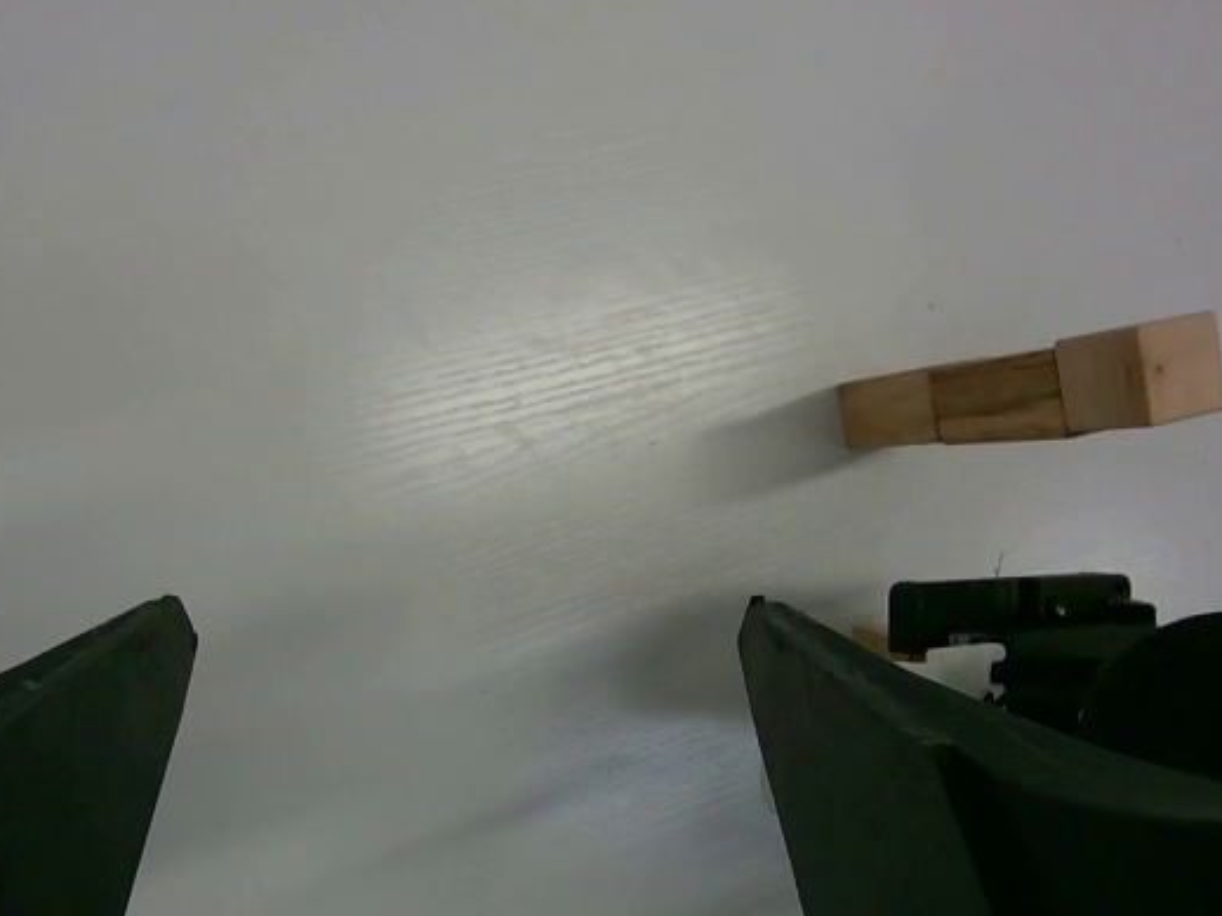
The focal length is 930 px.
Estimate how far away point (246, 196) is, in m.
0.345
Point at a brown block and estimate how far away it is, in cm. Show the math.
Pixel: (1150, 373)
Edges: (1132, 325), (1152, 425)
Span in pixels = √((1152 - 1132)² + (425 - 325)²) = 102 px
Physical span ≈ 2.9 cm
Distance = focal length × physical span / span in pixels = 930 × 2.9 / 102 = 26.4 cm
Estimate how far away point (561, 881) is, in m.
0.378
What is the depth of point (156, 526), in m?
0.339
